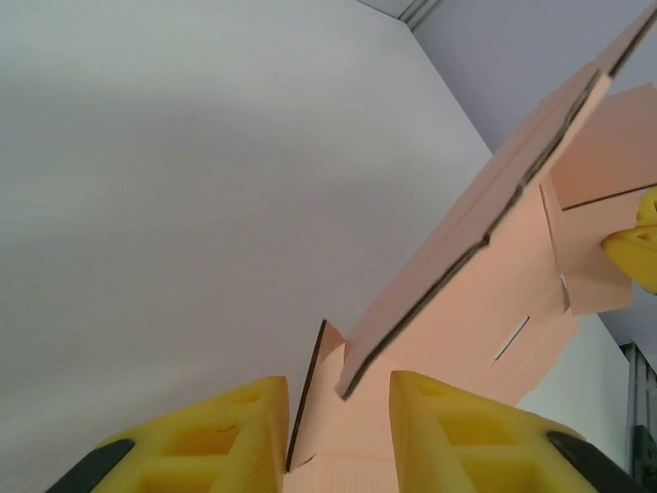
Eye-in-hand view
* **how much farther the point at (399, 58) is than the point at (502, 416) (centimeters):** 55.2
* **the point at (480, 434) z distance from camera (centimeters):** 7.1
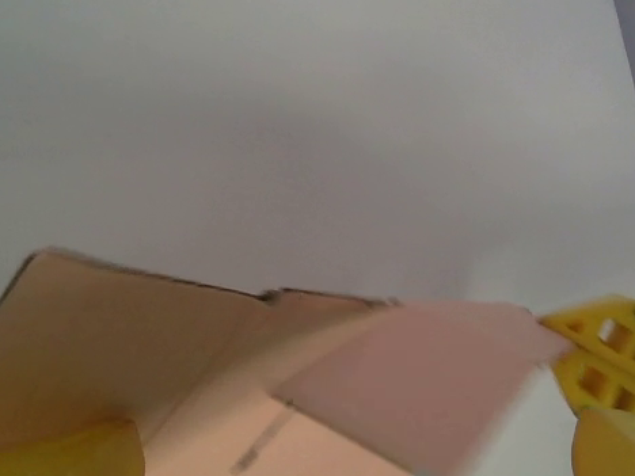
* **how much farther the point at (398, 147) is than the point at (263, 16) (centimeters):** 5.1
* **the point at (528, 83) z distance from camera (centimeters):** 47.8
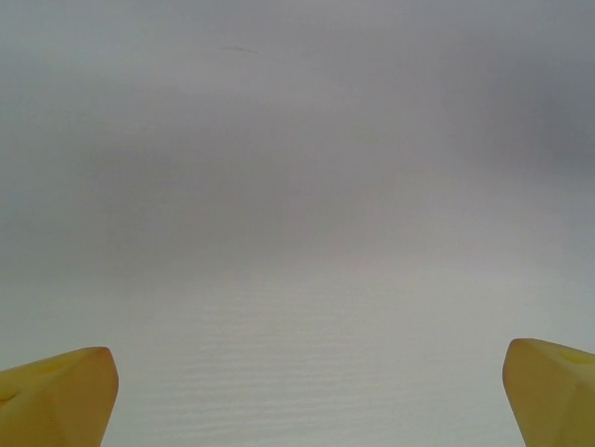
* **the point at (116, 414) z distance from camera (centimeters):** 17.4
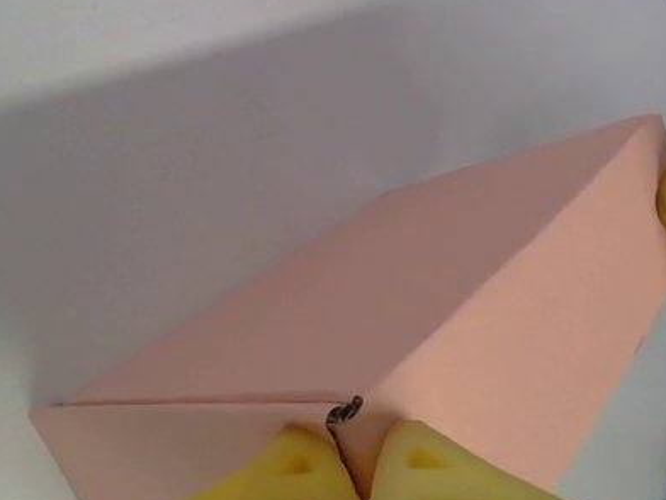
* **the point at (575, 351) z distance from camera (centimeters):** 13.6
